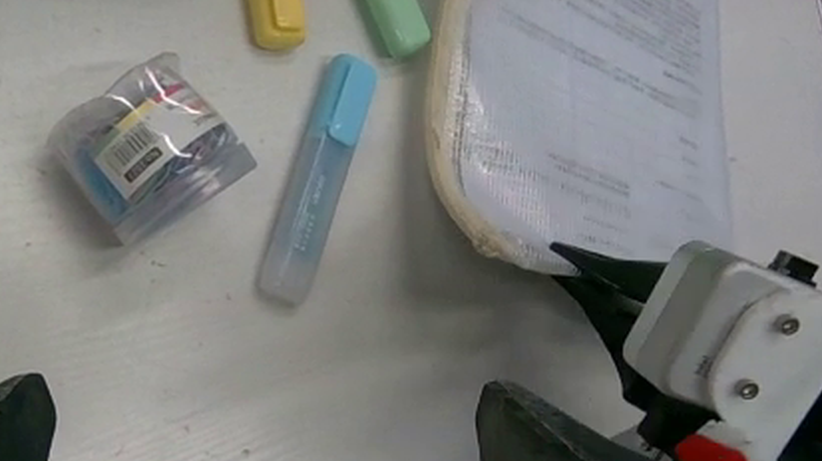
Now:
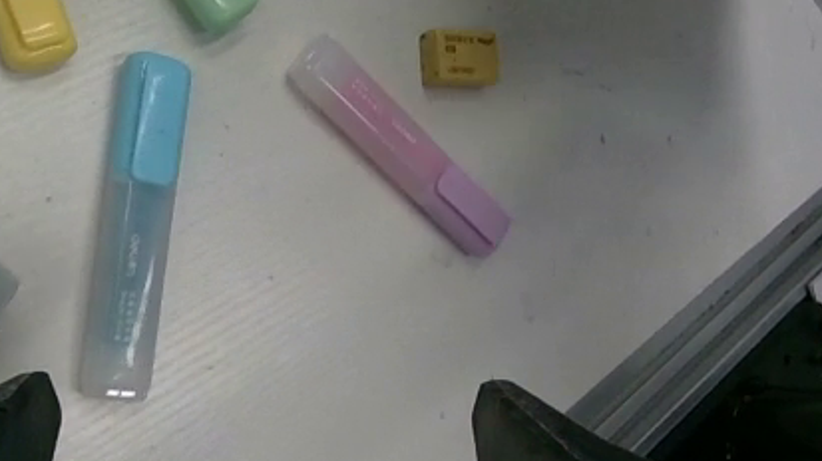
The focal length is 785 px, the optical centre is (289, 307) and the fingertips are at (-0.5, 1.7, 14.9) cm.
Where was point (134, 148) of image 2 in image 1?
[333, 111]
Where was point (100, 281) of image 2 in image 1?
[288, 204]
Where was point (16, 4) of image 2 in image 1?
out of view
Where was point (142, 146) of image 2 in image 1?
[339, 112]
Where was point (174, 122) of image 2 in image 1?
[361, 106]
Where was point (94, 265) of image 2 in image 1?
[284, 195]
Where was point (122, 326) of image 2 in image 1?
[301, 239]
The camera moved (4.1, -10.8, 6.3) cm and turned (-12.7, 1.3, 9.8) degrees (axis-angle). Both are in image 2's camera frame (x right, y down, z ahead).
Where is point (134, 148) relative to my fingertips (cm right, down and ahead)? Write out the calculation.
Match in image 1: (333, 111)
Lens distortion: small
Without the rotation = (333, 111) rotated by (12.7, -1.3, -9.8) degrees = (266, -91)
Disparity in y = -91 - 148 = -239 px
Pixels from centre = -91 - 307 = -398 px
Depth = (focal length * move down - pixels from centre * move ahead) / disparity = (785 * (-10.8) - (-398) * 6.3) / (-239) = (-8478 - (-2507.4)) / (-239) = -5970.6 / (-239) = 25.0 cm
Right of the camera = (x - centre x) * depth / focal length = (134 - 289) * 25.0 / 785 = -4.9 cm
Down from the camera = (y - centre y) * depth / focal length = (148 - 307) * 25.0 / 785 = -5.1 cm
Offset = (right, down, depth) - fingertips = (-4.9, -5.1, 25.0) - (-0.5, 1.7, 14.9) = (-4.4, -6.8, 10.1) cm
Between the fingers? no
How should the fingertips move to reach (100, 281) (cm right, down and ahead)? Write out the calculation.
Match in image 1: (288, 204)
Lens distortion: small
Without the rotation = (288, 204) rotated by (12.7, -1.3, -9.8) degrees = (236, 23)
Disparity in y = 23 - 281 = -258 px
Pixels from centre = 23 - 307 = -284 px
Depth = (focal length * move down - pixels from centre * move ahead) / disparity = (785 * (-10.8) - (-284) * 6.3) / (-258) = (-8478 - (-1789.2)) / (-258) = -6688.8 / (-258) = 25.9 cm
Right of the camera = (x - centre x) * depth / focal length = (100 - 289) * 25.9 / 785 = -6.2 cm
Down from the camera = (y - centre y) * depth / focal length = (281 - 307) * 25.9 / 785 = -0.9 cm
Offset = (right, down, depth) - fingertips = (-6.2, -0.9, 25.9) - (-0.5, 1.7, 14.9) = (-5.7, -2.6, 11.0) cm
Between the fingers? no
